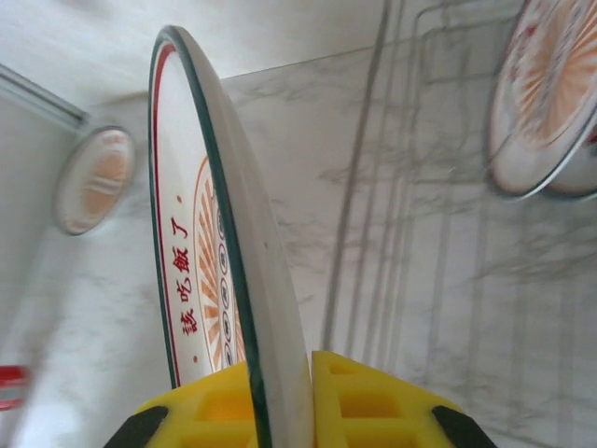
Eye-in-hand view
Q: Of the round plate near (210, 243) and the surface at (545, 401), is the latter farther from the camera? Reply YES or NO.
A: YES
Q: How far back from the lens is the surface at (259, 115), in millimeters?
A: 501
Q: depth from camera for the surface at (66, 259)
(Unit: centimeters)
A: 62.3
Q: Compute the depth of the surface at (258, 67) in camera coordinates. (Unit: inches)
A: 20.6
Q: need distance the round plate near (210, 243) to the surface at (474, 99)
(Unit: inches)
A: 12.5
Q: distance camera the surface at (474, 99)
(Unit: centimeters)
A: 36.6
